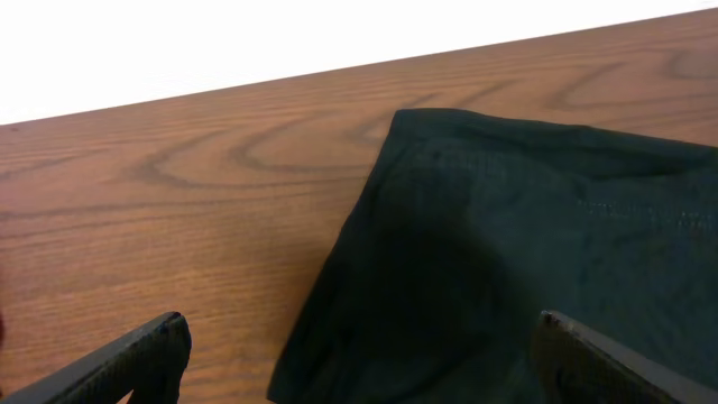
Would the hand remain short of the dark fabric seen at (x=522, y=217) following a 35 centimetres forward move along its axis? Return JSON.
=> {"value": false}
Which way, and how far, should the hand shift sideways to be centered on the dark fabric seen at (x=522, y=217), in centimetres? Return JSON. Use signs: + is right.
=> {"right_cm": 12.7}
